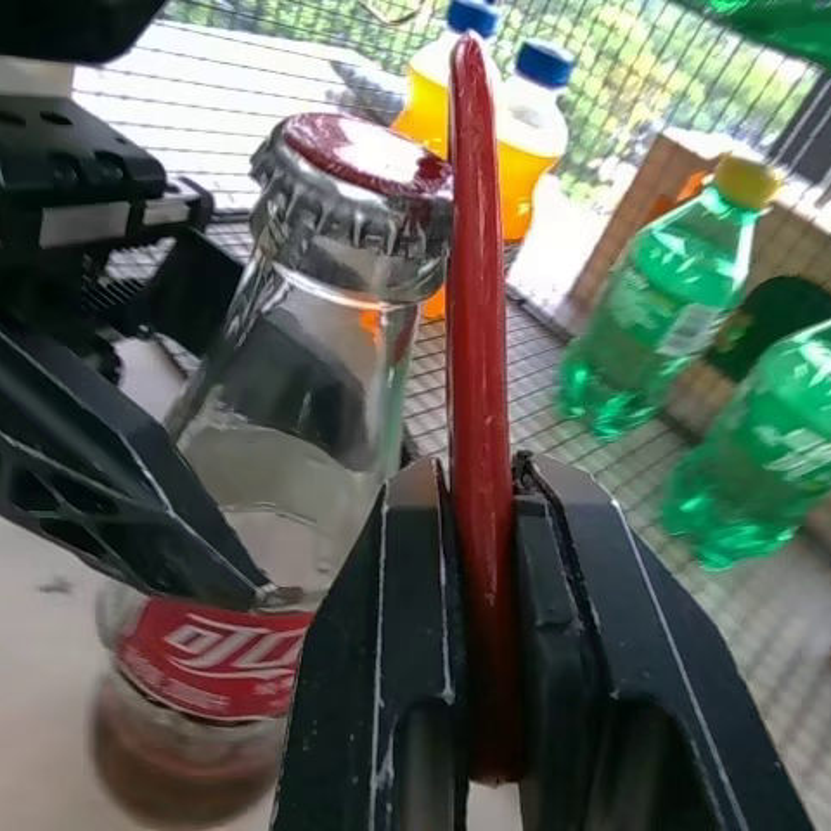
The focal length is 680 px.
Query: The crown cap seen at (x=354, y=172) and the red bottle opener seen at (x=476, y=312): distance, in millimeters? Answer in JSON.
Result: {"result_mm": 38}
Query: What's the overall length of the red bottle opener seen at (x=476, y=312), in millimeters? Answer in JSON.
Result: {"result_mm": 90}
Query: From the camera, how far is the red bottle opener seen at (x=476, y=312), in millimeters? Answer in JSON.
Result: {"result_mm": 75}
